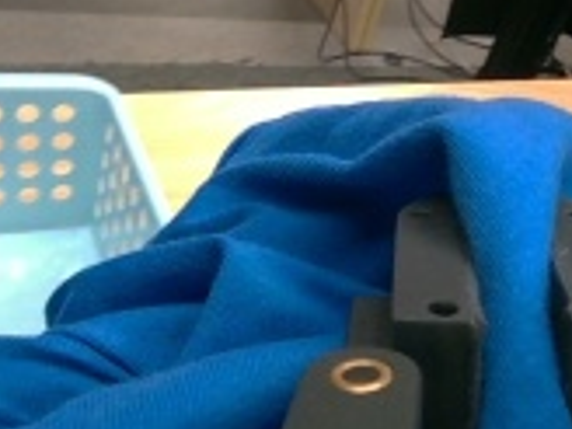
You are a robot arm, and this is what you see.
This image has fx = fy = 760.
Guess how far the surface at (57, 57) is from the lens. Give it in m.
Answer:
Roughly 1.570 metres from the viewpoint.
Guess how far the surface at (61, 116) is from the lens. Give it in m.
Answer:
Roughly 0.371 metres from the viewpoint.
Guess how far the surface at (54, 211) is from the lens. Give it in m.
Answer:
Roughly 0.401 metres from the viewpoint.
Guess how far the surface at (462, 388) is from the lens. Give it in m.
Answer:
Roughly 0.079 metres from the viewpoint.
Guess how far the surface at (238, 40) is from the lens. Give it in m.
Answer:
Roughly 1.783 metres from the viewpoint.
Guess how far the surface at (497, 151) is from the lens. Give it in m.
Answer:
Roughly 0.099 metres from the viewpoint.
